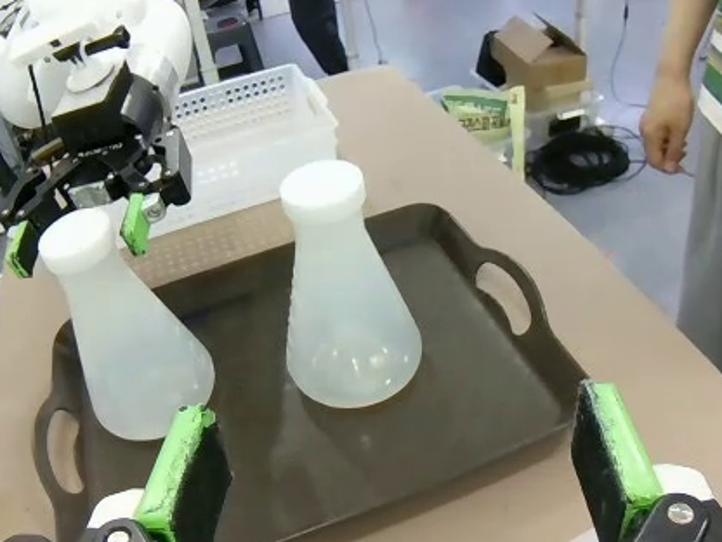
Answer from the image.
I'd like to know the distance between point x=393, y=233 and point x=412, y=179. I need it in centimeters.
Around 11.4cm.
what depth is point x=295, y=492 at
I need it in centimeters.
Around 41.3cm.
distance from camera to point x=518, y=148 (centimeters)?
Around 197.6cm.
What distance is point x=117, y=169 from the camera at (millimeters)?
Around 412mm.
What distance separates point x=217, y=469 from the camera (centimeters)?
Around 13.0cm.
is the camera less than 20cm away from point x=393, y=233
No.
